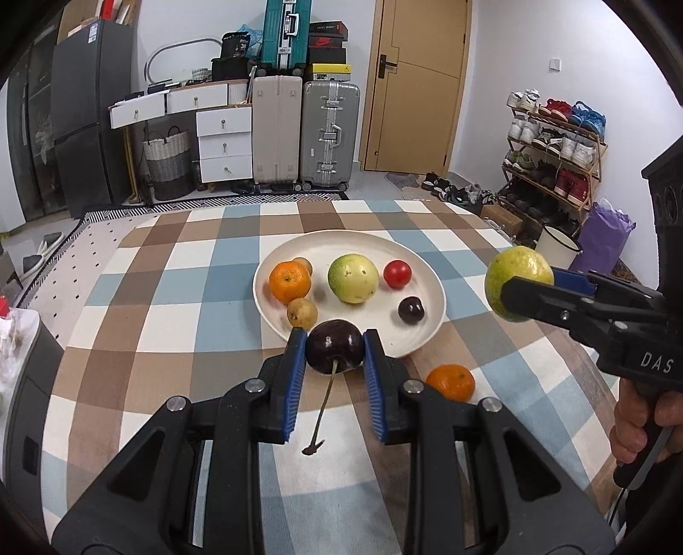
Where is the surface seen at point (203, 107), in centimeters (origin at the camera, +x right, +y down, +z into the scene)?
(-95.0, -116.1, 147.3)

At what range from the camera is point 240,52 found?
58.35 inches

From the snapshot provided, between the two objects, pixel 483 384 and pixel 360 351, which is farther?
pixel 483 384

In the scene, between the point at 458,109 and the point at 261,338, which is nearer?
the point at 261,338

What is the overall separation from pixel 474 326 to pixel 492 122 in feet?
9.083

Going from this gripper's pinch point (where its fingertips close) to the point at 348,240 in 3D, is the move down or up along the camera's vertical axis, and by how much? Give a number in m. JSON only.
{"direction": "up", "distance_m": 0.076}

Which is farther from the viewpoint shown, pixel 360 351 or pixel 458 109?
pixel 458 109

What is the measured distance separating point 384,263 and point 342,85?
1859mm

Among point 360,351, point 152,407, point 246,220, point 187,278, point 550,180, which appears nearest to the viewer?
point 360,351

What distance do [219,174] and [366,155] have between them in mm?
1513

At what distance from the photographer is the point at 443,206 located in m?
0.613

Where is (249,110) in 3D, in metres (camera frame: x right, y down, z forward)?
(-0.632, -1.166, 1.622)

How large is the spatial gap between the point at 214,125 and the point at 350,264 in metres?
1.939

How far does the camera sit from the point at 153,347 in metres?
0.228

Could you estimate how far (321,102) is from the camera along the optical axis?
1689 millimetres

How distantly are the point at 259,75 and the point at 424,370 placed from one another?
2213 millimetres

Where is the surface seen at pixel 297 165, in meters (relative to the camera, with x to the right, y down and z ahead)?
(-0.295, -0.829, 1.994)

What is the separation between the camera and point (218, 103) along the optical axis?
1.502 meters

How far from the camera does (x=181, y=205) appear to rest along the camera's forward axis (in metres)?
1.674

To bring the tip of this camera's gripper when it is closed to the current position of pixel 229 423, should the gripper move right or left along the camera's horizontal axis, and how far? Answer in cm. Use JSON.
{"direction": "left", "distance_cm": 2.9}

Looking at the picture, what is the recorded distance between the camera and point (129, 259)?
338 mm

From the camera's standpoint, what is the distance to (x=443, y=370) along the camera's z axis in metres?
0.207

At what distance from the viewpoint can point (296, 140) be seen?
6.105 ft

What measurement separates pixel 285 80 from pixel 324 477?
6.863 feet

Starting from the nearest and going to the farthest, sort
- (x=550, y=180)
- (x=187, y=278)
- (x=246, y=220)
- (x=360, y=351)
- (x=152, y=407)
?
1. (x=360, y=351)
2. (x=152, y=407)
3. (x=187, y=278)
4. (x=246, y=220)
5. (x=550, y=180)

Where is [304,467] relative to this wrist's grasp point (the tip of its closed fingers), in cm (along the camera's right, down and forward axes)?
(-2.3, 12.1, 3.0)

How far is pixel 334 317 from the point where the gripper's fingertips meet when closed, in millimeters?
162
